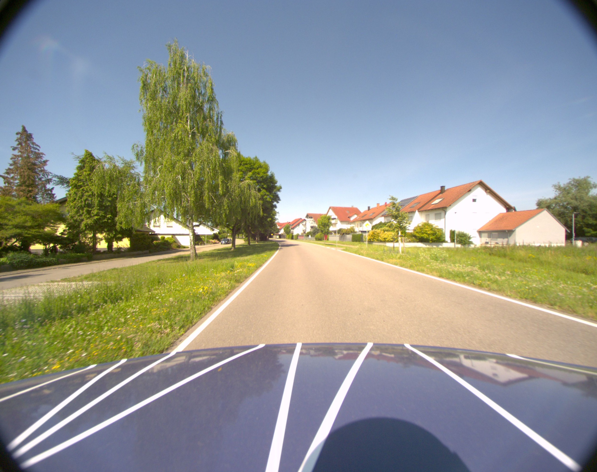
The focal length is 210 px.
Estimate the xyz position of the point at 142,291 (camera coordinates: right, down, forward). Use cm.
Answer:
(-388, 132, 518)

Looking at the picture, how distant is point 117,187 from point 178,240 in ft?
111

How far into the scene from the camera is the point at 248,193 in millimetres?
19105

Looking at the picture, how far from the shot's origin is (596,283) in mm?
13064

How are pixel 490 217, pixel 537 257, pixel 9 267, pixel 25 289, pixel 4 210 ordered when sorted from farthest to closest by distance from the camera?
pixel 490 217, pixel 537 257, pixel 4 210, pixel 9 267, pixel 25 289

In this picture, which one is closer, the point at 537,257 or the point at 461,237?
the point at 537,257

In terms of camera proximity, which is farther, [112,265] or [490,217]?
[490,217]

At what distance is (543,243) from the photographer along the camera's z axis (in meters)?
25.5

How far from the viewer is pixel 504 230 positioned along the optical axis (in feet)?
100.0

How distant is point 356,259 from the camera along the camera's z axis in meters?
14.0

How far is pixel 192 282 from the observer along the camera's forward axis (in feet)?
24.5

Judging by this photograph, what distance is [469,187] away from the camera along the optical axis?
111 ft

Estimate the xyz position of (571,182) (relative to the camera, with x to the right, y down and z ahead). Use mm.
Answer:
(60903, -12567, 46990)

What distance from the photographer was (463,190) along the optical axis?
112 ft

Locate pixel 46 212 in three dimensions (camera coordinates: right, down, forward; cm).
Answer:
(-2164, -223, 1791)

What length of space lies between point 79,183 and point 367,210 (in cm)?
6675

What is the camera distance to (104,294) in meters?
5.46

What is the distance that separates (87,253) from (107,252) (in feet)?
6.63

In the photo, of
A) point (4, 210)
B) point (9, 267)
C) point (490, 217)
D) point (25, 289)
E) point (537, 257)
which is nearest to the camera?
point (25, 289)

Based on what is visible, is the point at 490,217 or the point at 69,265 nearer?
the point at 69,265

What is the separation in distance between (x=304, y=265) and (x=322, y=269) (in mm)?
1824

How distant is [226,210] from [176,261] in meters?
6.91

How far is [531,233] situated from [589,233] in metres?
23.9
